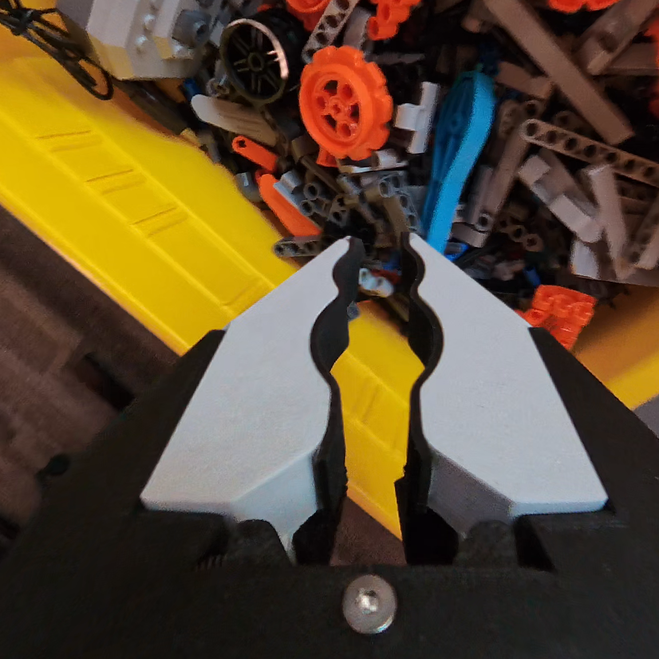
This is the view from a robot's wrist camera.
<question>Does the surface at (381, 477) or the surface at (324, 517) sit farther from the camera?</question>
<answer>the surface at (381, 477)</answer>
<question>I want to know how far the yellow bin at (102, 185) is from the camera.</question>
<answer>approximately 18.7 centimeters</answer>
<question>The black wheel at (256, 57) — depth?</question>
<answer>approximately 17.2 centimeters</answer>
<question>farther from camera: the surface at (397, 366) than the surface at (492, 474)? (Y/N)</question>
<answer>Y</answer>
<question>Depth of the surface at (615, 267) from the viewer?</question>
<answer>approximately 16.9 centimeters</answer>
